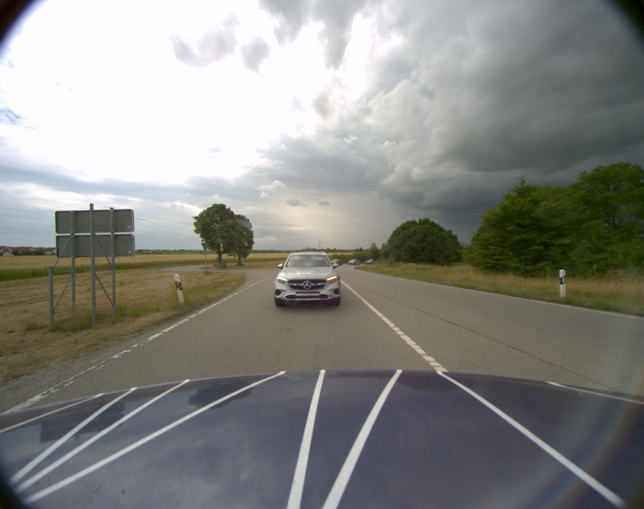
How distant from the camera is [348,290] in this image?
34.7 ft

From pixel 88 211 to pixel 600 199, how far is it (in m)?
27.0

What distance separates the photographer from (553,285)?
8.88 metres

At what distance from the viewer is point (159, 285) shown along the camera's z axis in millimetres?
13589

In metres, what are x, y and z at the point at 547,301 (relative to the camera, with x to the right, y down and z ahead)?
(7.54, 1.51, 7.60)

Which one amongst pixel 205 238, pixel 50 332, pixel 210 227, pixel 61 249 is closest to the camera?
pixel 50 332

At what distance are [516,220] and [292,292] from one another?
54.8ft

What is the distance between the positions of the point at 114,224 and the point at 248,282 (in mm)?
8528

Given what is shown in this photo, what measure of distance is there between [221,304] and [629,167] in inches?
1081

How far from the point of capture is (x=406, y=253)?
32355 mm

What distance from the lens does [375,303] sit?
745 centimetres

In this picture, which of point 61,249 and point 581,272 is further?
point 581,272

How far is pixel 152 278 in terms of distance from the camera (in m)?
17.4

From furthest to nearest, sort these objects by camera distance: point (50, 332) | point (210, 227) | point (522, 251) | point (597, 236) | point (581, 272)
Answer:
1. point (210, 227)
2. point (522, 251)
3. point (597, 236)
4. point (581, 272)
5. point (50, 332)

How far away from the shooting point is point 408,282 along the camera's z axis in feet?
45.6

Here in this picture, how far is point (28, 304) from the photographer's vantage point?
8.69m

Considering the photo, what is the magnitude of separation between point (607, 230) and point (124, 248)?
1063 inches

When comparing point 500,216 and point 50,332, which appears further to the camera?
point 500,216

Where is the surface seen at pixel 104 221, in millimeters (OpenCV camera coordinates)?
(-5678, -933, 5864)

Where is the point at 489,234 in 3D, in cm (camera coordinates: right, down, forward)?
(1311, -176, 1784)

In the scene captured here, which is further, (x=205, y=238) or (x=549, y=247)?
(x=205, y=238)

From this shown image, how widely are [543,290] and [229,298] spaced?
12645 mm

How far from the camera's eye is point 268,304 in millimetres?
7534
